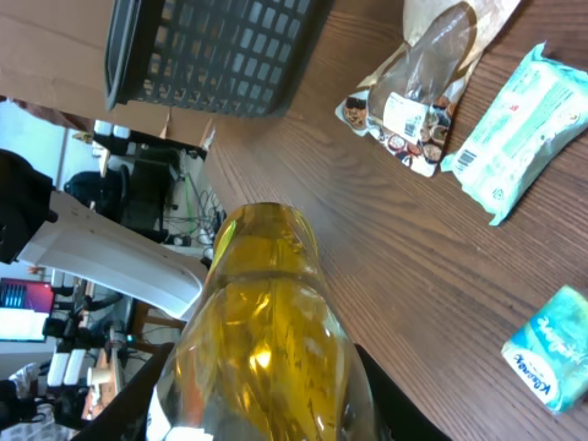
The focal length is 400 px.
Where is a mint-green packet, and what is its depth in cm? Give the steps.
Position in the image: (553, 99)
Edge pixels: (497, 97), (554, 154)
Size in the image = √((554 − 497)² + (154 − 97)²) = 81 px
Actual size ≈ 6.4 cm
Depth = focal length × actual size / size in the image = 400 × 6.4 / 81 = 31.6 cm
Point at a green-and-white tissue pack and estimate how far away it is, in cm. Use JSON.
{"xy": [577, 342], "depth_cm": 25.4}
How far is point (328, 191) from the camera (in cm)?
55.2
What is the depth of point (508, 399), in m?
0.312
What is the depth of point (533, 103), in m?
0.302
